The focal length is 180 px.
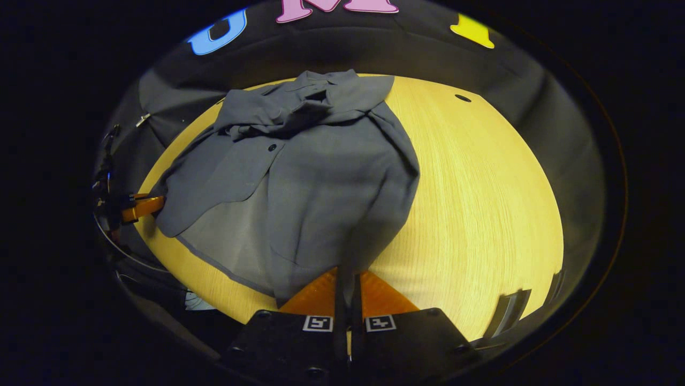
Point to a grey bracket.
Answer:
(508,316)

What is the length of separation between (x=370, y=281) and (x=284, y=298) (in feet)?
0.25

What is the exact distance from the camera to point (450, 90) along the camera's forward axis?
14.41 inches

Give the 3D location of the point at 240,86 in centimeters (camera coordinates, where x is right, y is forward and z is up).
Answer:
(-47.3, 51.2, 57.8)

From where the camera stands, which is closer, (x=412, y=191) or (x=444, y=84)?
(x=412, y=191)

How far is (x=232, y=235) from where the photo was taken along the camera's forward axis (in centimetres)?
15.5

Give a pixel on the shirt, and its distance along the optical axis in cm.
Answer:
[321,177], 18.7 cm

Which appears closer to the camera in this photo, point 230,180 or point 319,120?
point 230,180

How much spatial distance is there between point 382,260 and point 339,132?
19.9cm

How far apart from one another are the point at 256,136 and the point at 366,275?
11.41 inches

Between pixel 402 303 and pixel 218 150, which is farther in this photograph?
pixel 218 150

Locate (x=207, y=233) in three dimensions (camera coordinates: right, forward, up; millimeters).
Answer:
(-167, 157, -50)

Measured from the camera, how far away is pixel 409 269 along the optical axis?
0.13m

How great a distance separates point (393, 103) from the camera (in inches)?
11.84

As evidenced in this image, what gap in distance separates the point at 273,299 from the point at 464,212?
221 millimetres

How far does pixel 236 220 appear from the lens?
0.17 m

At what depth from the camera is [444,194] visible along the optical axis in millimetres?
172

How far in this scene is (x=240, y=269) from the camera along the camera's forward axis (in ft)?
0.44

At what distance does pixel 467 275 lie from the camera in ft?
0.39

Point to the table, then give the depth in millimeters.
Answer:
(481, 199), 161 millimeters
